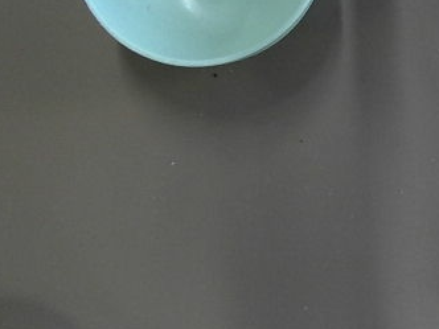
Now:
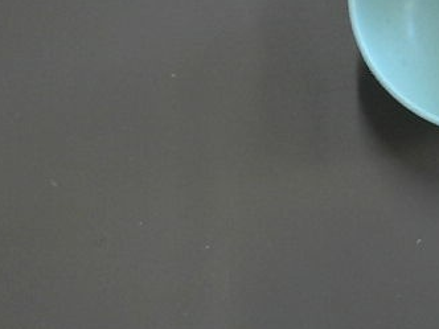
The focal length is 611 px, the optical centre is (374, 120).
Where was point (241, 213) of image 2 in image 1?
[19, 149]
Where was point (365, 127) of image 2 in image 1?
[125, 67]
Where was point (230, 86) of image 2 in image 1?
[4, 36]
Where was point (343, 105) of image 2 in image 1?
[105, 48]
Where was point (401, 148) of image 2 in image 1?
[157, 84]
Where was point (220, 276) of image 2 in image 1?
[3, 206]
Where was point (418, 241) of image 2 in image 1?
[173, 164]
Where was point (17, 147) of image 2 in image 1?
out of view
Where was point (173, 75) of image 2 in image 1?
out of view
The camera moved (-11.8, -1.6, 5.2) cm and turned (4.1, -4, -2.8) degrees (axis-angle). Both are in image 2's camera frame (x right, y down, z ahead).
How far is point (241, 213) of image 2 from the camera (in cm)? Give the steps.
In image 1: (19, 149)
Lens distortion: small
Corrected for the turn = (19, 149) rotated by (-4.1, 4, 2.8) degrees = (70, 175)
Parallax in x = 70 − 241 = -171 px
Pixels from centre = 70 − 374 = -304 px
Depth = (focal length × move right − pixels from centre × move ahead) / parallax = (611 × (-11.8) − (-304) × 5.2) / (-171) = (-7209.8 − (-1580.8)) / (-171) = -5629 / (-171) = 32.9 cm
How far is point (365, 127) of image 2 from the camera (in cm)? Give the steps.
In image 1: (125, 67)
Lens distortion: small
Corrected for the turn = (125, 67) rotated by (-4.1, 4, 2.8) degrees = (176, 101)
Parallax in x = 176 − 365 = -189 px
Pixels from centre = 176 − 374 = -198 px
Depth = (focal length × move right − pixels from centre × move ahead) / parallax = (611 × (-11.8) − (-198) × 5.2) / (-189) = (-7209.8 − (-1029.6)) / (-189) = -6180.2 / (-189) = 32.7 cm
